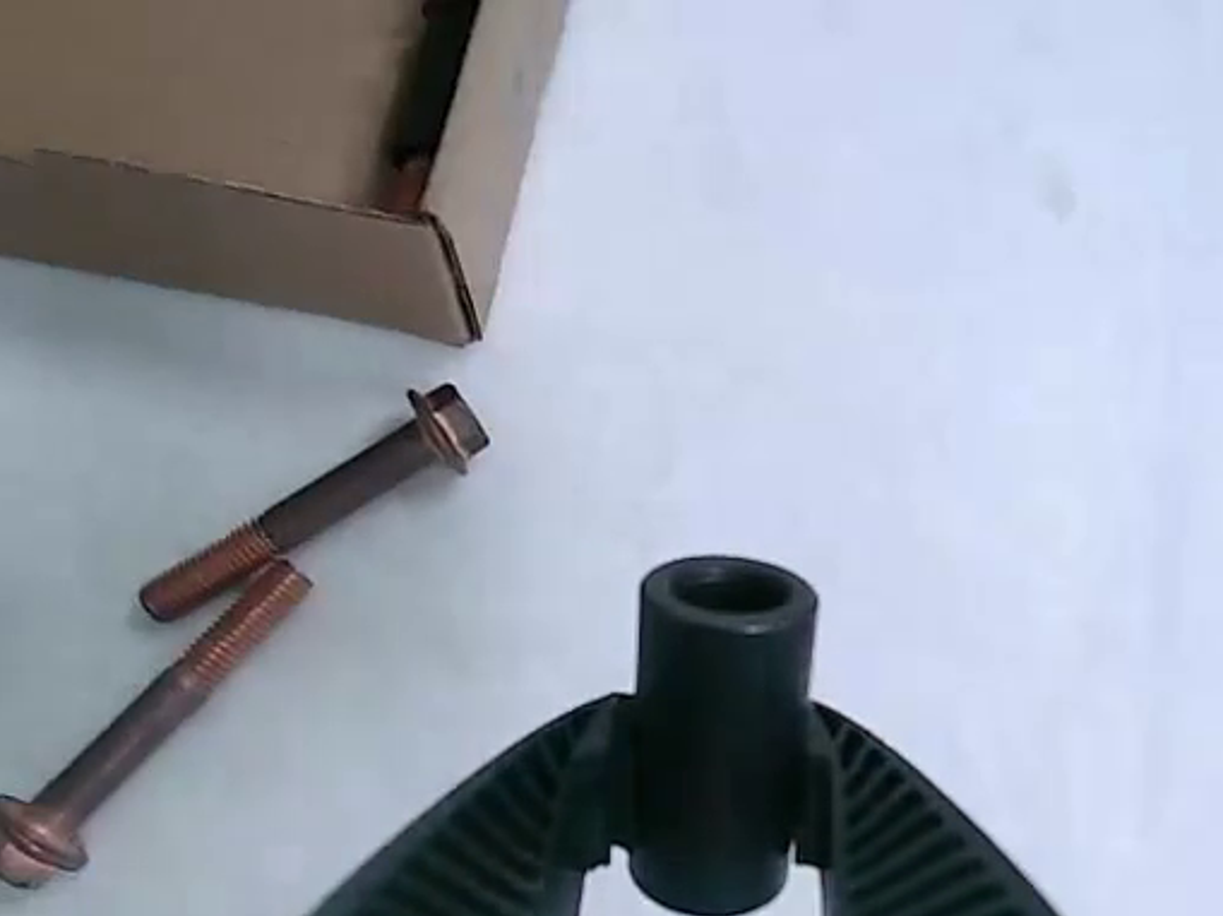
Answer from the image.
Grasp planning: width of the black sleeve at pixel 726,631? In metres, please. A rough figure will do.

0.02 metres

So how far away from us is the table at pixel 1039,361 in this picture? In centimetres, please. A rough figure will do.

25 centimetres

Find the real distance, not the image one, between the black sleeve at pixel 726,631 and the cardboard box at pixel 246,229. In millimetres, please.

144 millimetres

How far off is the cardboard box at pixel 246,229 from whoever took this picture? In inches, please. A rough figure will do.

8 inches

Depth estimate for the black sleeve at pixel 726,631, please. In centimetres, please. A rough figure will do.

11 centimetres

